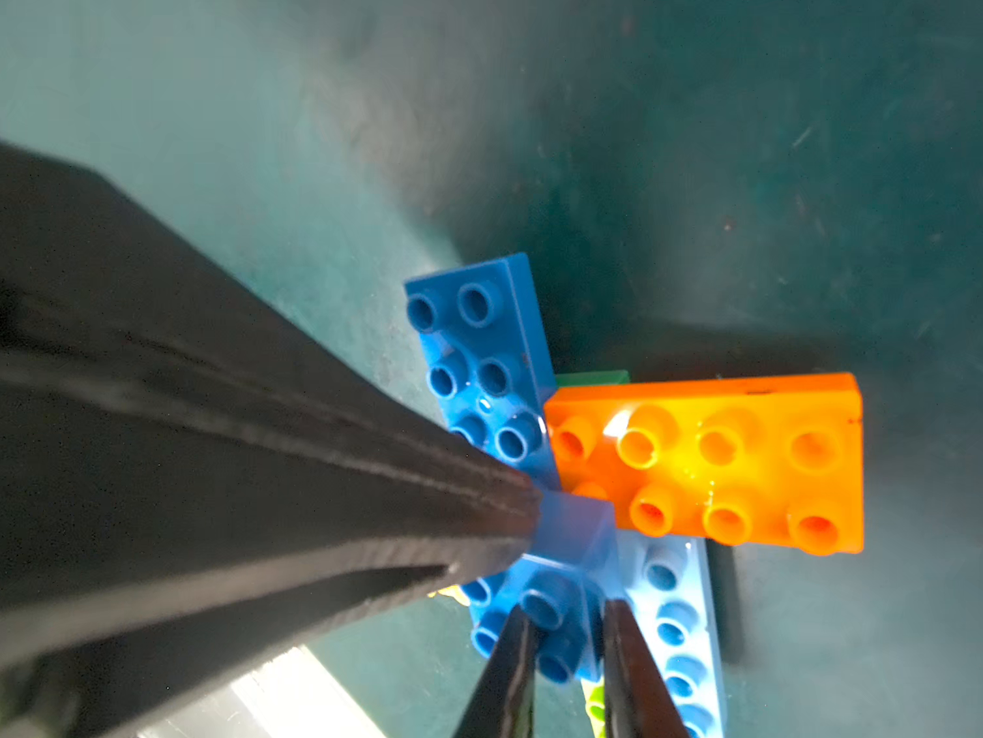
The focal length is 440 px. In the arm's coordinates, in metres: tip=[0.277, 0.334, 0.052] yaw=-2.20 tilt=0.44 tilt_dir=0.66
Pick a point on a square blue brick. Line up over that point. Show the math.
Square blue brick: pixel (576, 532)
Spot straight below the gripper: (553, 633)
Gap right in the picture ≈ 0.002 m
Gap up in the picture ≈ 0.020 m
Picture right, in the arm's axes = (cos(yaw), sin(yaw)) = (cos(-2.20), sin(-2.20)) = (-0.589, -0.808)
Picture up, in the arm's axes = (-sin(yaw), cos(yaw)) = (0.808, -0.589)
Move = gap right * picture right + gap up * picture up = 0.002 * (-0.589, -0.808) + 0.020 * (0.808, -0.589) = (0.015, -0.013) m
Goal = tip + move = (0.277, 0.334) + (0.015, -0.013) = (0.292, 0.321) m
Length of the move = sqrt(0.015^2 + (-0.013)^2) = 0.01985 m
Already lined up (within 0.02 m)? 0.01985 < 0.02, so yes
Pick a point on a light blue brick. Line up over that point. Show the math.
Light blue brick: pixel (674, 626)
Spot straight below the gripper: (553, 633)
Gap right in the picture ≈ 0.022 m
Gap up in the picture ≈ -0.012 m
Picture right, in the arm's axes = (cos(yaw), sin(yaw)) = (cos(-2.20), sin(-2.20)) = (-0.589, -0.808)
Picture up, in the arm's axes = (-sin(yaw), cos(yaw)) = (0.808, -0.589)
Move = gap right * picture right + gap up * picture up = 0.022 * (-0.589, -0.808) + (-0.012) * (0.808, -0.589) = (-0.023, -0.011) m
Goal = tip + move = (0.277, 0.334) + (-0.023, -0.011) = (0.254, 0.323) m
Length of the move = sqrt((-0.023)^2 + (-0.011)^2) = 0.025 m
Already lined up (within 0.02 m)? 0.025 >= 0.02, so no
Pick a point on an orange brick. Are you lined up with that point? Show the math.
Orange brick: pixel (716, 463)
Spot straight below the gripper: (553, 633)
Gap right in the picture ≈ 0.027 m
Gap up in the picture ≈ 0.036 m
Picture right, in the arm's axes = (cos(yaw), sin(yaw)) = (cos(-2.20), sin(-2.20)) = (-0.589, -0.808)
Picture up, in the arm's axes = (-sin(yaw), cos(yaw)) = (0.808, -0.589)
Move = gap right * picture right + gap up * picture up = 0.027 * (-0.589, -0.808) + 0.036 * (0.808, -0.589) = (0.013, -0.043) m
Goal = tip + move = (0.277, 0.334) + (0.013, -0.043) = (0.290, 0.291) m
Length of the move = sqrt(0.013^2 + (-0.043)^2) = 0.045 m
Lined up (within 0.02 m)? 0.045 >= 0.02, so no
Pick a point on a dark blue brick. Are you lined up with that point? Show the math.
Dark blue brick: pixel (478, 349)
Spot straight below the gripper: (553, 633)
Gap right in the picture ≈ -0.029 m
Gap up in the picture ≈ 0.050 m
Picture right, in the arm's axes = (cos(yaw), sin(yaw)) = (cos(-2.20), sin(-2.20)) = (-0.589, -0.808)
Picture up, in the arm's axes = (-sin(yaw), cos(yaw)) = (0.808, -0.589)
Move = gap right * picture right + gap up * picture up = -0.029 * (-0.589, -0.808) + 0.050 * (0.808, -0.589) = (0.057, -0.006) m
Goal = tip + move = (0.277, 0.334) + (0.057, -0.006) = (0.334, 0.328) m
Length of the move = sqrt(0.057^2 + (-0.006)^2) = 0.057 m
Lined up (within 0.02 m)? 0.057 >= 0.02, so no
